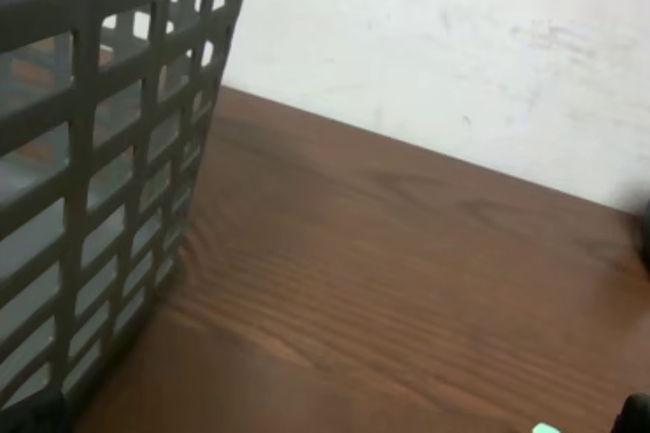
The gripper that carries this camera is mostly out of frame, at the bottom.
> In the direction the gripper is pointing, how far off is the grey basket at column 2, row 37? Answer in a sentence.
Moving straight along its axis, the tool tip reaches the level of the grey basket at column 2, row 37 after 3.7 cm.
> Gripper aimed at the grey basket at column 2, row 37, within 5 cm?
no
